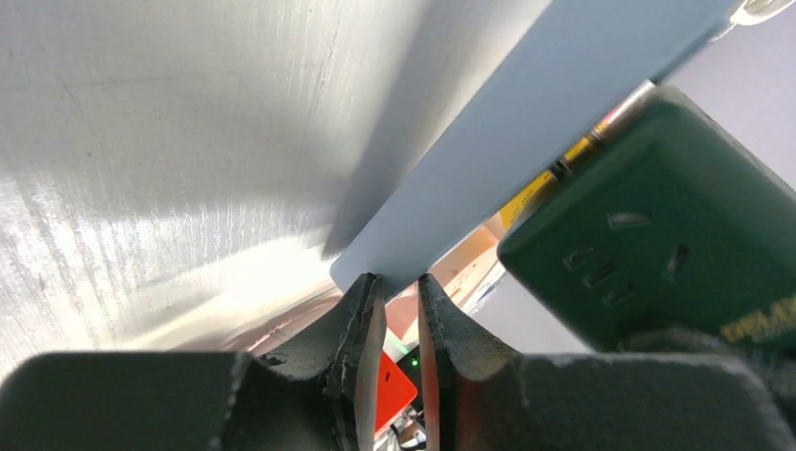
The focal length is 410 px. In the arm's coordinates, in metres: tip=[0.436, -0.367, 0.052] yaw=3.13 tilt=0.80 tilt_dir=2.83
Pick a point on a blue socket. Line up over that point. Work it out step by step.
Blue socket: pixel (488, 142)
Going straight down, the gripper lands at: (342, 218)
Error right in the image ≈ 0.026 m
Error up in the image ≈ 0.057 m
Image right, in the arm's axes = (cos(yaw), sin(yaw)) = (cos(3.13), sin(3.13)) = (-1.000, 0.012)
Image up, in the arm's axes = (-sin(yaw), cos(yaw)) = (-0.012, -1.000)
Move = error right × image right + error up × image up = 0.026 × (-1.000, 0.012) + 0.057 × (-0.012, -1.000) = (-0.027, -0.057) m
Target = tip + move = (0.436, -0.367) + (-0.027, -0.057) = (0.409, -0.424) m
Distance to move = √((-0.027)² + (-0.057)²) = 0.063 m
Lined up before moving (within 0.02 m)? 0.063 ≥ 0.02, so no
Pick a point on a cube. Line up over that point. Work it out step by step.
Cube: pixel (657, 216)
Going straight down, the gripper lands at: (342, 218)
Error right in the image ≈ 0.033 m
Error up in the image ≈ 0.062 m
Image right, in the arm's axes = (cos(yaw), sin(yaw)) = (cos(3.13), sin(3.13)) = (-1.000, 0.012)
Image up, in the arm's axes = (-sin(yaw), cos(yaw)) = (-0.012, -1.000)
Move = error right × image right + error up × image up = 0.033 × (-1.000, 0.012) + 0.062 × (-0.012, -1.000) = (-0.034, -0.062) m
Target = tip + move = (0.436, -0.367) + (-0.034, -0.062) = (0.402, -0.429) m
Distance to move = √((-0.034)² + (-0.062)²) = 0.071 m
Lined up before moving (within 0.02 m)? 0.071 ≥ 0.02, so no
